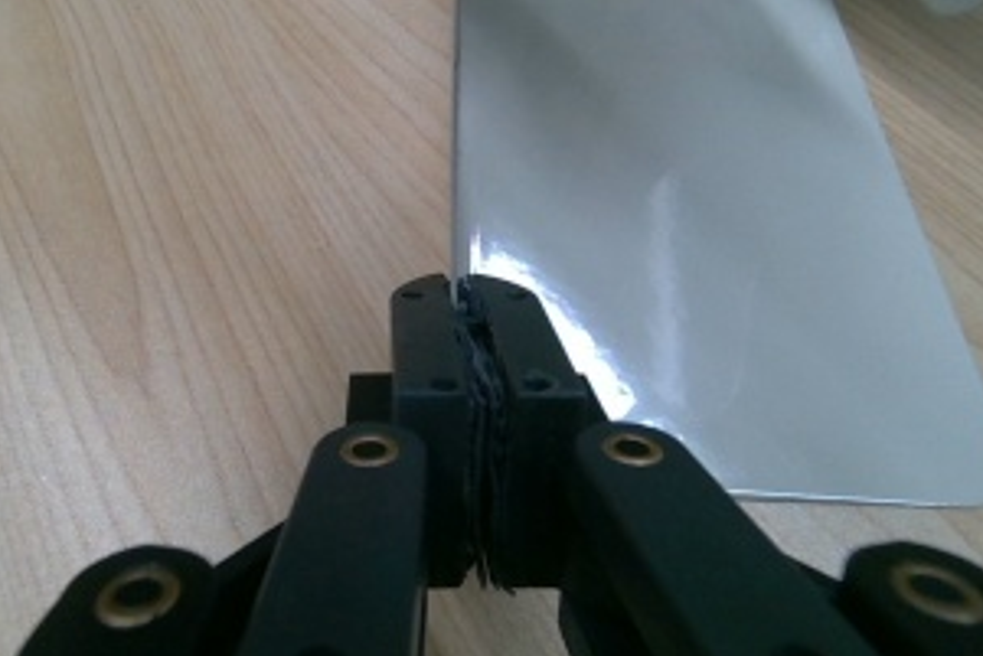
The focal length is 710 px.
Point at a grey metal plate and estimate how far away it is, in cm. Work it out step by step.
Pixel: (684, 194)
Endpoints: (457, 215), (914, 223)
Span in pixels = √((914 - 457)² + (223 - 215)²) = 457 px
Physical span ≈ 8.5 cm
Depth = focal length · physical span / span in pixels = 710 · 8.5 / 457 = 13.2 cm
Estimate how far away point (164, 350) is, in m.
0.119
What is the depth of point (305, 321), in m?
0.122
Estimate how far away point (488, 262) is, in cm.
11.7
